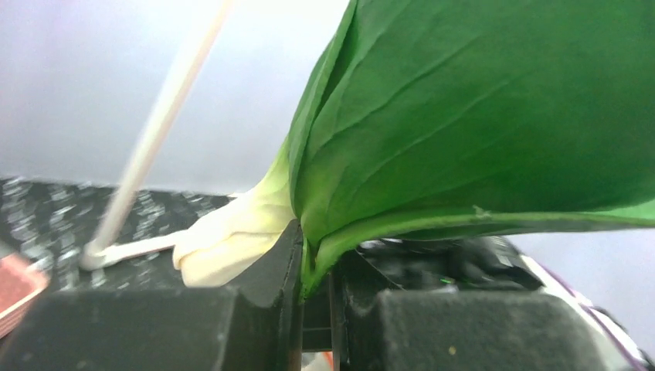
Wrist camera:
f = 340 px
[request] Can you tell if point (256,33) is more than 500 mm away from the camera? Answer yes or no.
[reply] Yes.
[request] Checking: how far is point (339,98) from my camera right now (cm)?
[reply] It's about 9.2 cm away.
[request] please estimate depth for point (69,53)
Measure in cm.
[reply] I'd say 52.2 cm.
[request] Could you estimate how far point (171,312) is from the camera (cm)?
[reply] The camera is 3.2 cm from point (171,312).
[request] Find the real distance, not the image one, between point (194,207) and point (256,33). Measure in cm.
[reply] About 43.6 cm.
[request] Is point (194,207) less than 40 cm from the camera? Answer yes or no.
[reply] No.
